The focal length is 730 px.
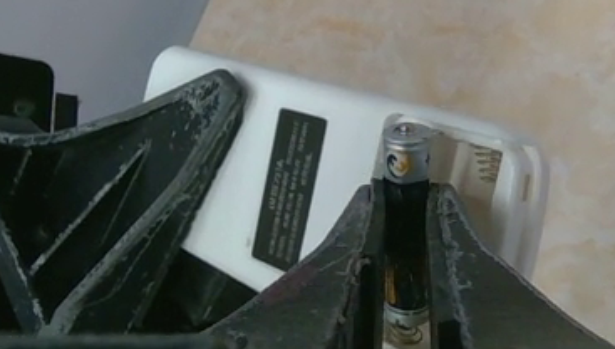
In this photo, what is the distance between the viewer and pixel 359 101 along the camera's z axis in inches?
6.32

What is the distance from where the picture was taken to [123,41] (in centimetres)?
69.2

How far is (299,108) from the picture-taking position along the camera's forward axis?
0.174 m

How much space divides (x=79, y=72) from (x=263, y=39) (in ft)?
0.541

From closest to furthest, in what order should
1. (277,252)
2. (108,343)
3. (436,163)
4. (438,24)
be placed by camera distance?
(108,343), (436,163), (277,252), (438,24)

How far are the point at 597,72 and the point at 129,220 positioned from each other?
37.7 cm

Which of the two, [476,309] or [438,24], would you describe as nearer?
[476,309]

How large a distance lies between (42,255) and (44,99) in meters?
0.107

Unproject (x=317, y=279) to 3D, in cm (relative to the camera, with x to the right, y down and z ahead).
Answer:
(0.2, 1.3, 9.7)

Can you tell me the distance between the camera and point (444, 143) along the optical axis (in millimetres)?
143

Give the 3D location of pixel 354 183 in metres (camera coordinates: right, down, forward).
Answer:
(0.011, 0.002, 0.160)

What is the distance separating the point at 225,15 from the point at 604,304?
1.359 feet

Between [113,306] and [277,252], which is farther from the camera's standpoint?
[113,306]

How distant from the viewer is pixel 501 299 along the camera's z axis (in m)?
0.087

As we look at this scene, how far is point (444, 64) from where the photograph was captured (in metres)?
0.542

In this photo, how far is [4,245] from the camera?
0.731 feet

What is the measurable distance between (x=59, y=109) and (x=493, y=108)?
0.309m

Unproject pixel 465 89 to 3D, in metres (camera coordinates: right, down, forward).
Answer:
(0.118, -0.063, 0.528)

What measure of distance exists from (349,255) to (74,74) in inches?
23.84

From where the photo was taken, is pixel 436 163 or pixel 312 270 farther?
pixel 436 163

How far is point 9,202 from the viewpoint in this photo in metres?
0.235

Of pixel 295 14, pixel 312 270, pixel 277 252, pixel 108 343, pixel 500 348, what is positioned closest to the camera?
pixel 108 343

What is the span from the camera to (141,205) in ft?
0.670
